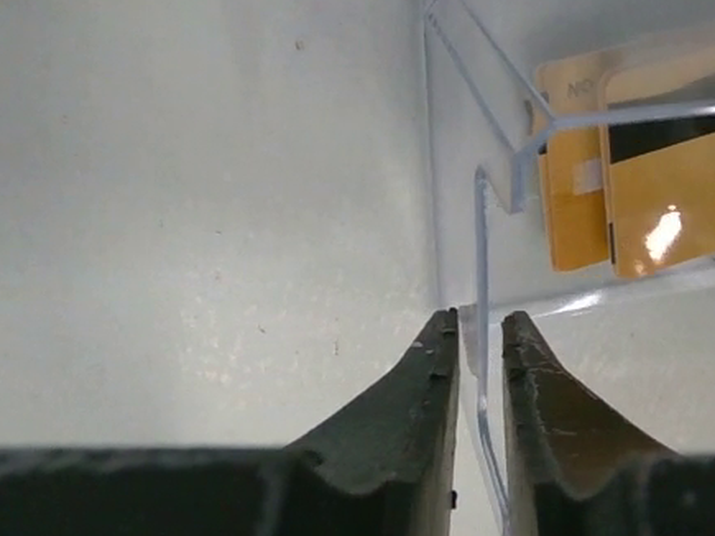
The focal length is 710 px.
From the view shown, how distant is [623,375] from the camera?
0.213 metres

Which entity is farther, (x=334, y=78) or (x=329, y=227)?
(x=329, y=227)

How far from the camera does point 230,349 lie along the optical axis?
0.182 meters

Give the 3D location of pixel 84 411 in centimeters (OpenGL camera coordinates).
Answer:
(-6.5, -3.5, -18.9)

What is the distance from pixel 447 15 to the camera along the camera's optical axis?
13.6 centimetres

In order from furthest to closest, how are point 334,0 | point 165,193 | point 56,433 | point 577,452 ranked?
point 56,433
point 165,193
point 334,0
point 577,452

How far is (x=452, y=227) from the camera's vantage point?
0.552ft

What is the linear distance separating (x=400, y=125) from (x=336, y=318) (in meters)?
0.055

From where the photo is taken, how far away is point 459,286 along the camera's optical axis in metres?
0.181

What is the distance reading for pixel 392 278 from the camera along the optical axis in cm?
17.5

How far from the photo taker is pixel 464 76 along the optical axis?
143mm

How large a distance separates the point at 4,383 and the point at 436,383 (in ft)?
0.392

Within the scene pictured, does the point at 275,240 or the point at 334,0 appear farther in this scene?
the point at 275,240

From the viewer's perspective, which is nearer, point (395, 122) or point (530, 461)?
point (530, 461)

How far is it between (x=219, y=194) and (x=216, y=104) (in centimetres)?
2.1

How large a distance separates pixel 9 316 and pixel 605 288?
144mm

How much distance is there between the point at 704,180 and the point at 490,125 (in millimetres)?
52

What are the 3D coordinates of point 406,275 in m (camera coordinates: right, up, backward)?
(0.013, -0.002, -0.176)

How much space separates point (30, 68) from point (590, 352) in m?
0.157

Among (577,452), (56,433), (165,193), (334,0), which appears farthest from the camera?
(56,433)

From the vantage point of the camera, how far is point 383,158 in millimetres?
154

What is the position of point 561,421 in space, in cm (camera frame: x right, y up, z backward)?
(2.5, -1.9, -8.5)

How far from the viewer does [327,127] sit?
0.487ft
